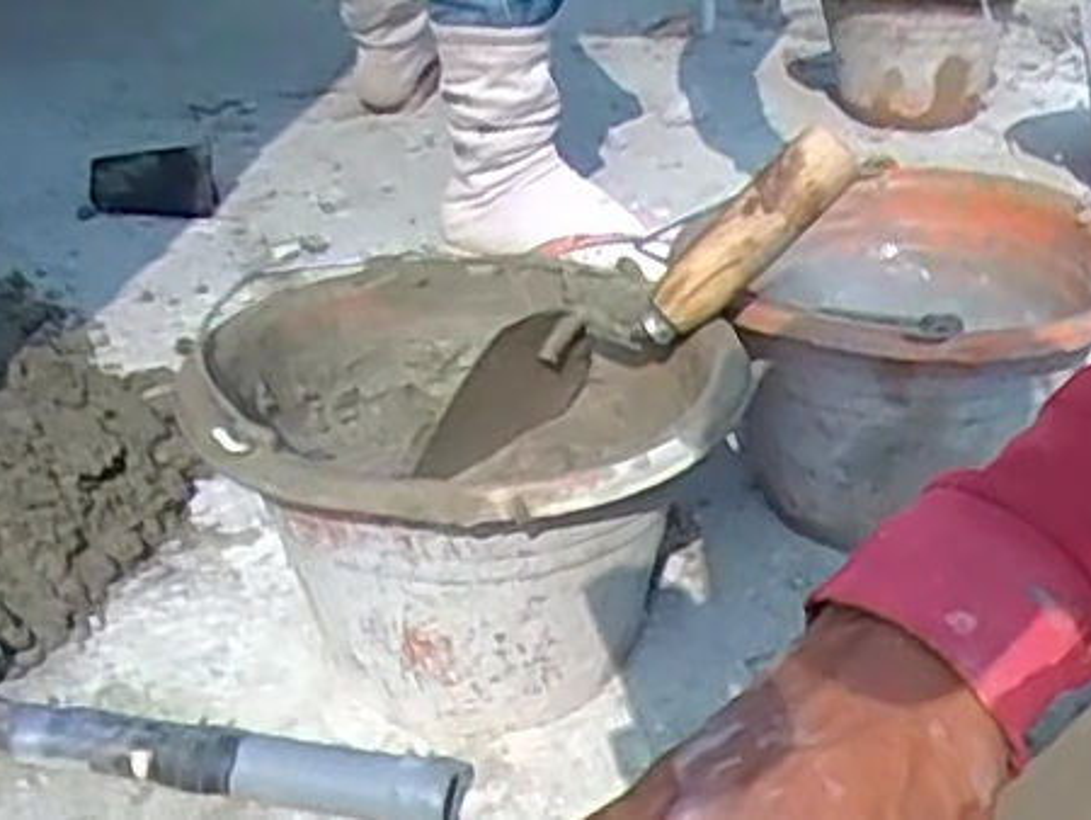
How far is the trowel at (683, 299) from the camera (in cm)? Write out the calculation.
Opposite edges: (420, 454), (860, 165)
True size ≈ 26.1 cm
Apparent size = √((860 - 420)² + (454 - 165)²) = 526 px
Focal length ≈ 1380 px
Depth = focal length × true size / apparent size = 1380 × 26.1 / 526 = 68.5 cm
